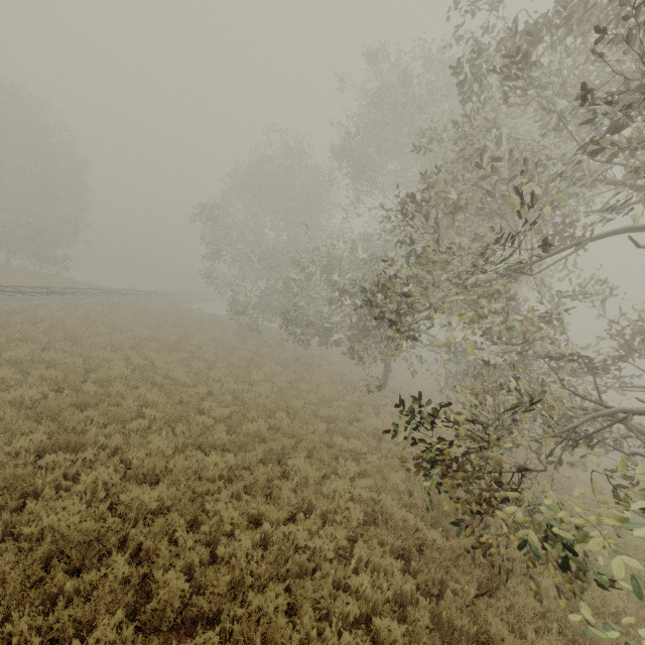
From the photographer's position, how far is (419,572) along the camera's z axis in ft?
19.6

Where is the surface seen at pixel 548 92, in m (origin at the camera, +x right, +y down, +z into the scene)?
(3.86, -3.93, 5.51)

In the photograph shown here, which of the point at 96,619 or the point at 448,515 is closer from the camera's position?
the point at 96,619

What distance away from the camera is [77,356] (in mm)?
11367

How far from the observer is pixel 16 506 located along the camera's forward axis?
5.20m

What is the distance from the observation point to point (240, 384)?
1375cm

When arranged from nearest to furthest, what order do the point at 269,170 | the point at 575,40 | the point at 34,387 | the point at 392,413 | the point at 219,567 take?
the point at 219,567
the point at 575,40
the point at 34,387
the point at 392,413
the point at 269,170

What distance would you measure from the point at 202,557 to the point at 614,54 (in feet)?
40.3

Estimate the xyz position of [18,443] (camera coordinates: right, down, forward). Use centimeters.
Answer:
(-562, 225, 596)

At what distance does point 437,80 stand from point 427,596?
18819mm

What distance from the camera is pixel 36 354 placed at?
10.7 metres

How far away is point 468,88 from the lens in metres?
6.66

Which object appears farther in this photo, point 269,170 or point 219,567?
point 269,170

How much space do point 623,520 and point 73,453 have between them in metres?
9.12

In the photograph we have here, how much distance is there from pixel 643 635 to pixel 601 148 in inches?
221

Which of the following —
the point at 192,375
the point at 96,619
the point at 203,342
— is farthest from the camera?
the point at 203,342

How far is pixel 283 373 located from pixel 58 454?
10.6 meters

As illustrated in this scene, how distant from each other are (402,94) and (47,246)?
34.0 meters

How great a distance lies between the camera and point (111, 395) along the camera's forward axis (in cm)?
940

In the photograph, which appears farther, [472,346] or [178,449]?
[178,449]

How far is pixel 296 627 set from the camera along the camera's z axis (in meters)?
4.24

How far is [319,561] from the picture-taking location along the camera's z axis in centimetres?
551

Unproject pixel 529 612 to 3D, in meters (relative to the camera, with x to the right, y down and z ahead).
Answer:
(3.34, 4.67, 5.20)
